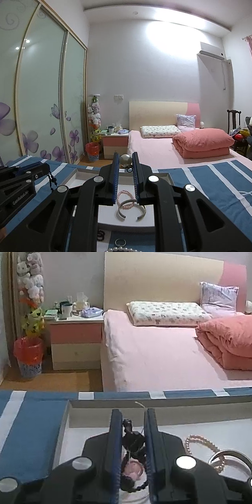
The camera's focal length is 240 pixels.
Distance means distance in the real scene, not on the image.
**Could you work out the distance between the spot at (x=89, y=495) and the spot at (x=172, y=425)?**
~31.6 cm

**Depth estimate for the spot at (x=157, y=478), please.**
~7.4 cm

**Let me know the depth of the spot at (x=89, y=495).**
~6.7 cm

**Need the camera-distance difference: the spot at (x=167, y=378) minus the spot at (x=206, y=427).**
~79.3 cm

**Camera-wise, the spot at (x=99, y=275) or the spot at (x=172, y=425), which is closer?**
The spot at (x=172, y=425)

